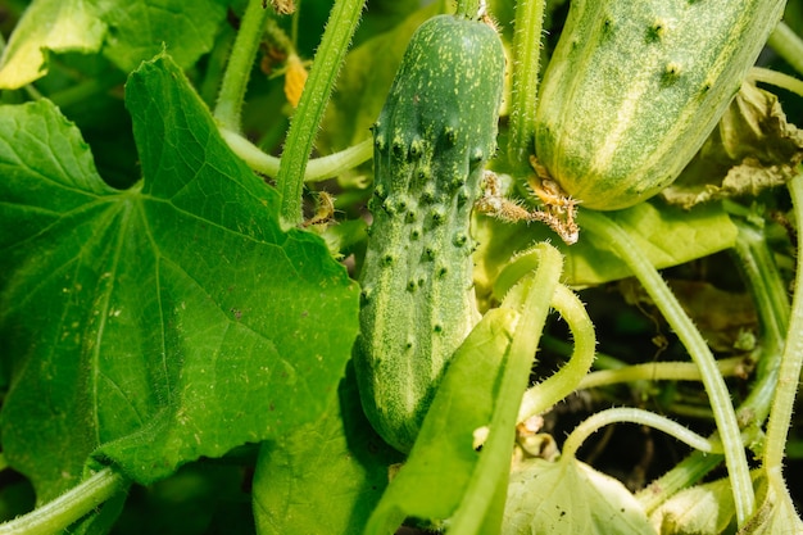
- Distance (the green cucumber at (423,220), the thick green stem at (692,347)) (cm): 8.6
- the green cucumber at (423,220) actual length (cm): 10.8
